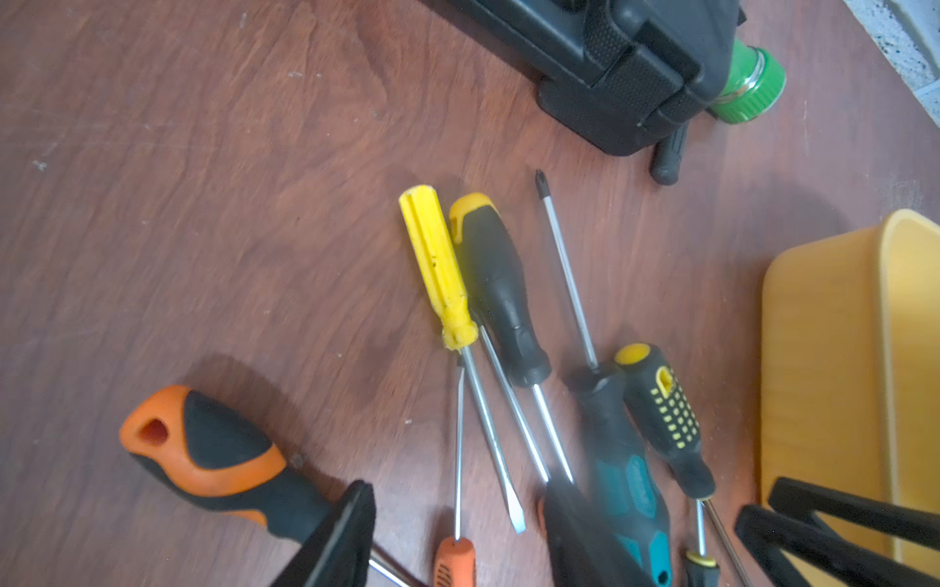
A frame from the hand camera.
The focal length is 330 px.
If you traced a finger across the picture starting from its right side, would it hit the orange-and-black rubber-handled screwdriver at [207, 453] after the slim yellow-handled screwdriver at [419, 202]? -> Yes.
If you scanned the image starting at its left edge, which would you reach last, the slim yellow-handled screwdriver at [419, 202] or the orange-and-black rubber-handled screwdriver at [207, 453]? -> The slim yellow-handled screwdriver.
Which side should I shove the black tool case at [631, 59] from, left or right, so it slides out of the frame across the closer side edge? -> Left.
